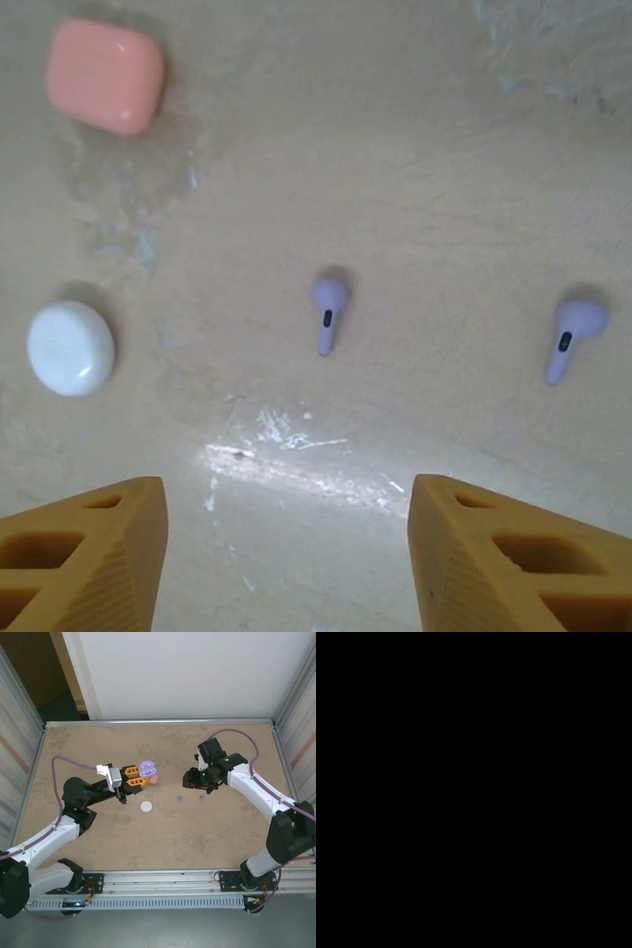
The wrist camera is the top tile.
the white case at pixel column 72, row 347_width: 4.8 centimetres.
the pink case at pixel column 107, row 74 / the purple earbud at pixel column 327, row 314 distance: 14.6 centimetres.
the purple earbud at pixel column 327, row 314 depth from viewpoint: 21.1 centimetres.
